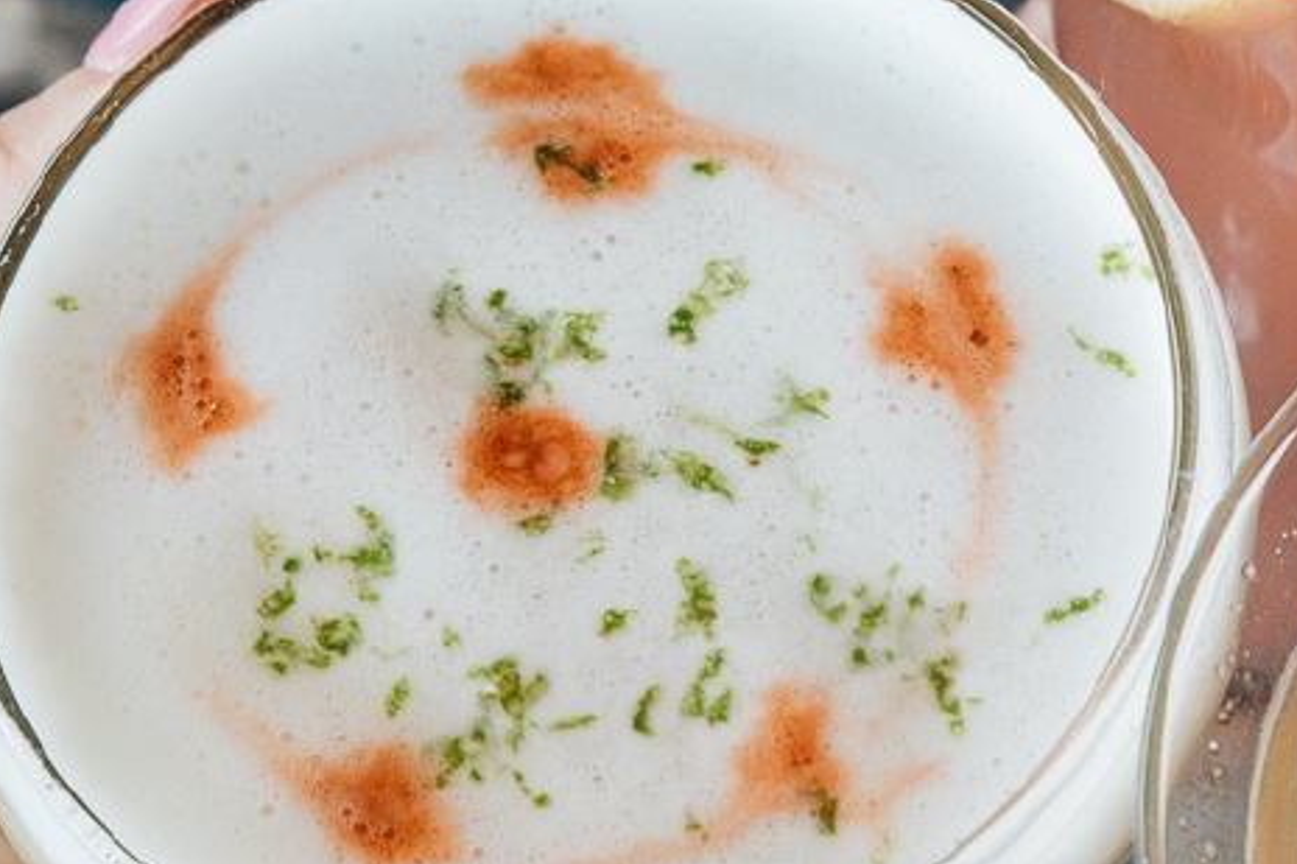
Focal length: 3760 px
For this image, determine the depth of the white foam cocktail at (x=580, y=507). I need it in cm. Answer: 28.0 cm
